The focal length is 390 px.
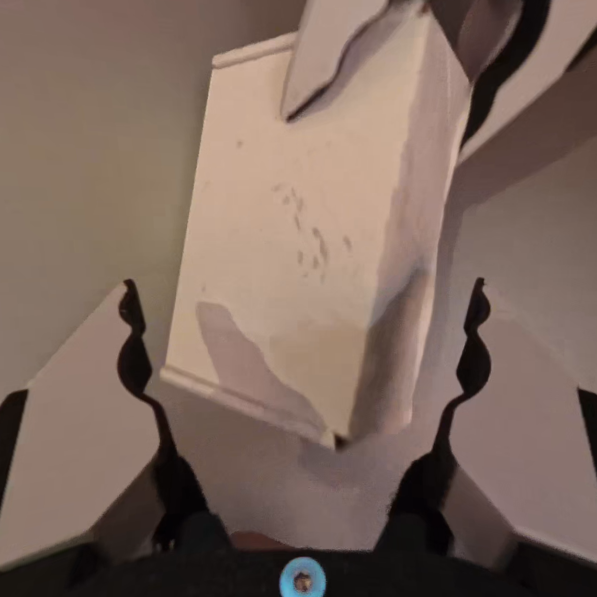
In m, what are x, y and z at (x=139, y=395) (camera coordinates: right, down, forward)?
(-0.039, 0.024, 0.095)

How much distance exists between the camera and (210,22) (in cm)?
23.3

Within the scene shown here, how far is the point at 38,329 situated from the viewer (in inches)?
9.67

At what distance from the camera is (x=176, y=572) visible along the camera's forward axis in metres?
0.049

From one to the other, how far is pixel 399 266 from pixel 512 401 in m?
0.072

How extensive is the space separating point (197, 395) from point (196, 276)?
0.089 metres

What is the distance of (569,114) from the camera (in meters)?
0.214

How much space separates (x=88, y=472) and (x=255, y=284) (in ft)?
0.335

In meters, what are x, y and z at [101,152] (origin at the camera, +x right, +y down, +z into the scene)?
(-0.118, -0.087, 0.241)

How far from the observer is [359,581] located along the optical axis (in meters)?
0.048

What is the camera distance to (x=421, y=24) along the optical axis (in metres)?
0.128

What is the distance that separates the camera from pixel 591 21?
0.135m

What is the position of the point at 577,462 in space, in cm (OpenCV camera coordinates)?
(5.0, 3.0, 6.7)

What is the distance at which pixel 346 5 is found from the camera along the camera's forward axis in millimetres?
125

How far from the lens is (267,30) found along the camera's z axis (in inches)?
9.06

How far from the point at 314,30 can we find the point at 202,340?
127mm
